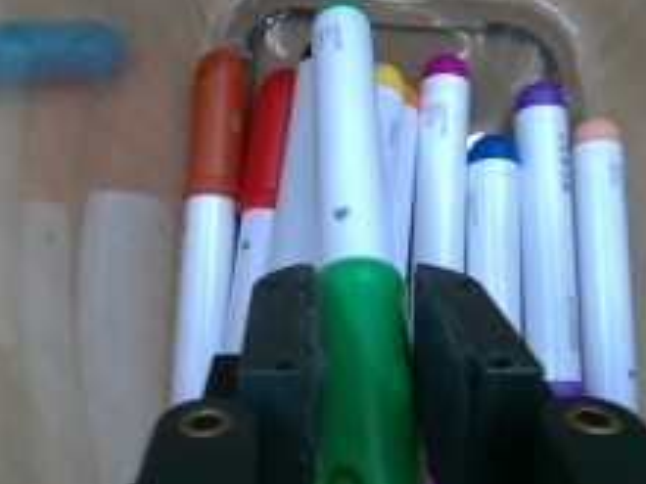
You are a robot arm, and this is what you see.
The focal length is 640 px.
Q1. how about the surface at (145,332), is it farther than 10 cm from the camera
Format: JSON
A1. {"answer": true}

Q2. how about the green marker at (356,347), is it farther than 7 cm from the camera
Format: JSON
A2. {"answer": true}

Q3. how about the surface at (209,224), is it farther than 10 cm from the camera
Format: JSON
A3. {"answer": true}

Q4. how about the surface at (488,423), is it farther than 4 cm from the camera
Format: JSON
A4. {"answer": true}

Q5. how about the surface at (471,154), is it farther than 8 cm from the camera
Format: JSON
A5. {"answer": true}

